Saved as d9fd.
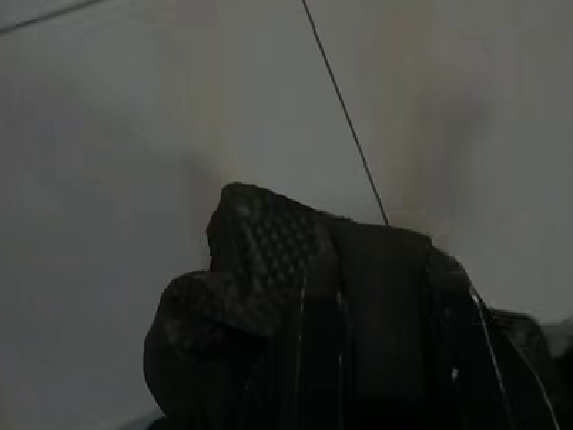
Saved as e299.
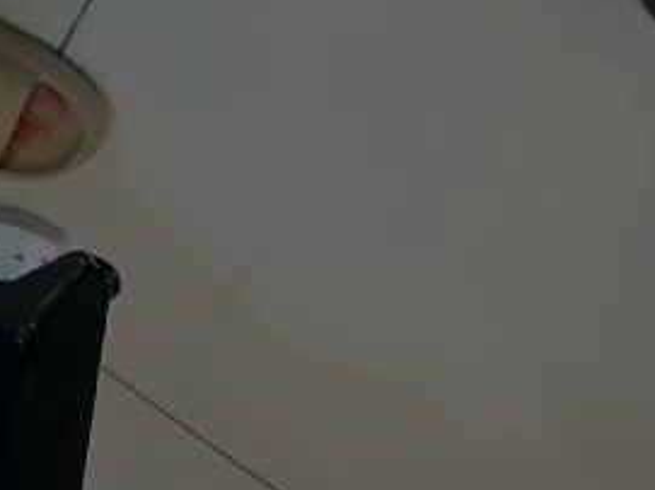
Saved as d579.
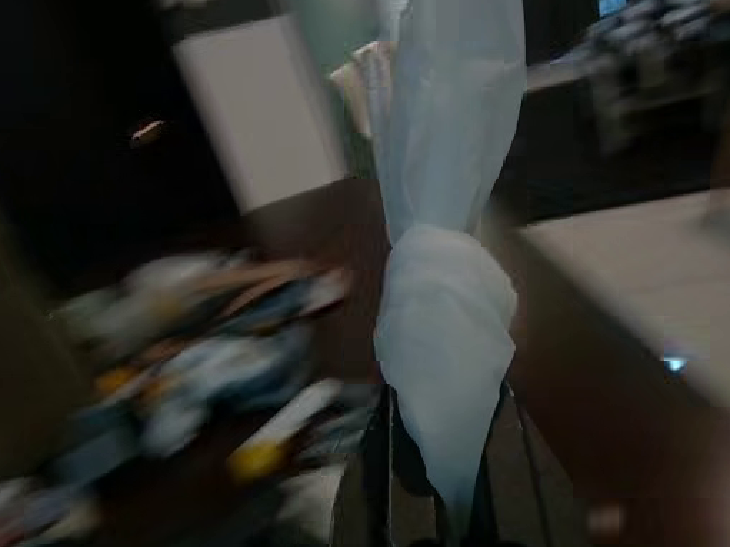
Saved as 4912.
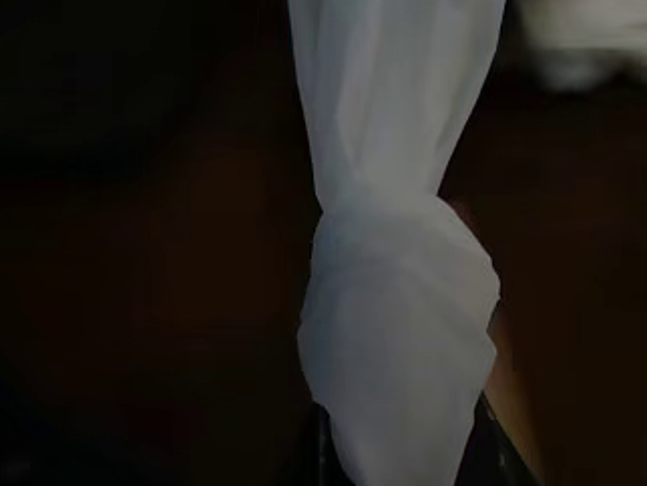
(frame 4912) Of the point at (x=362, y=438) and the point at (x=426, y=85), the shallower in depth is the point at (x=362, y=438).
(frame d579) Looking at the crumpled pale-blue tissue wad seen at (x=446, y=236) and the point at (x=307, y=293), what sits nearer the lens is the crumpled pale-blue tissue wad seen at (x=446, y=236).
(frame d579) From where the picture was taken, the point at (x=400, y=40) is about 11.3 cm away.
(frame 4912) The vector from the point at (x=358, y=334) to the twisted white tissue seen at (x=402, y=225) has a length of 1.4 cm.
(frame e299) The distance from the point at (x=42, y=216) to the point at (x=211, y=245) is 13.7 cm.
